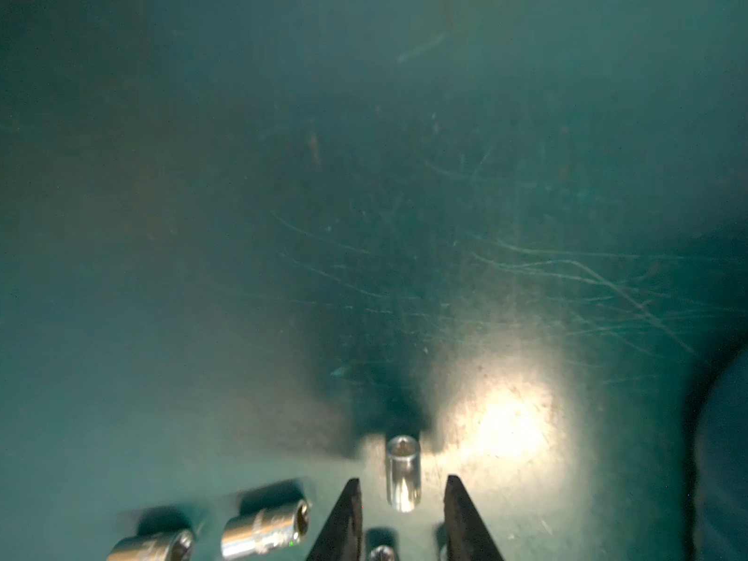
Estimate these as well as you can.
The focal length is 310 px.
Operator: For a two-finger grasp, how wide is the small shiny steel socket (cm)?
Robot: 1.2 cm
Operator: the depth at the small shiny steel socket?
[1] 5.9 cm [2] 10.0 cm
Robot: 2
